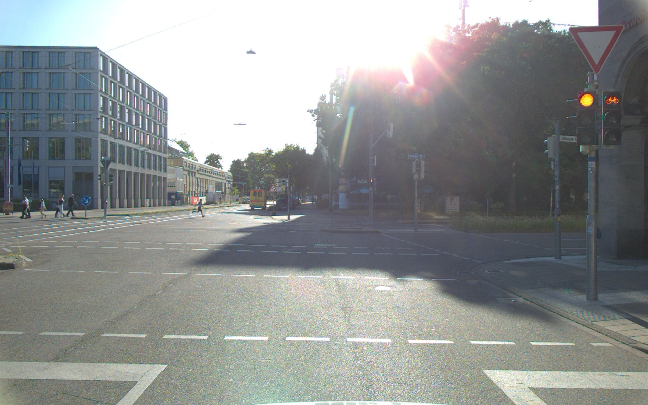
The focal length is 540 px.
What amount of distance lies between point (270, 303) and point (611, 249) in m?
10.0

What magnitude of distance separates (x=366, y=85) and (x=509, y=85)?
1233 cm

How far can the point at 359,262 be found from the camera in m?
14.0

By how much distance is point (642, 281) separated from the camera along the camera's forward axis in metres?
9.92

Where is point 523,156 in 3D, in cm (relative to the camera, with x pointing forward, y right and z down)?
(4281, 1529, -322)

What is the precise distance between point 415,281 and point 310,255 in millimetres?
4892

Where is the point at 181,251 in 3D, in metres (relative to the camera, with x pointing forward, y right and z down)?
(15.65, -4.26, 1.43)

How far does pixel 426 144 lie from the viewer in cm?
4332

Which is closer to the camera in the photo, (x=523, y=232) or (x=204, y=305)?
(x=204, y=305)

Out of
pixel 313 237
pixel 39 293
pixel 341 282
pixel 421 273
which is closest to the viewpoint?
pixel 39 293

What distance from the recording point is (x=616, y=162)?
13825 mm

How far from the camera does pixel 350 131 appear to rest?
165 feet

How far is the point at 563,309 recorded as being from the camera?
814cm

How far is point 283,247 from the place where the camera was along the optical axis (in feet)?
58.3

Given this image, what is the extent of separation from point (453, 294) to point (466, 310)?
52.5 inches

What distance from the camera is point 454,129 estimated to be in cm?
4151

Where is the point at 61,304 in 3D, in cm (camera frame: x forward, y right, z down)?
(782, -384, 144)

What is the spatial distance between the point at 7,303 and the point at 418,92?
39.2 meters

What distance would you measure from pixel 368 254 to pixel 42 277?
8.62 m

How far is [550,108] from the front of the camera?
4360 centimetres

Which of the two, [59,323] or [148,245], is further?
[148,245]

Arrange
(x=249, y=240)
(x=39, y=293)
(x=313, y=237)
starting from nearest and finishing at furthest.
(x=39, y=293), (x=249, y=240), (x=313, y=237)

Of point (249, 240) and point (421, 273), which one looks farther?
point (249, 240)
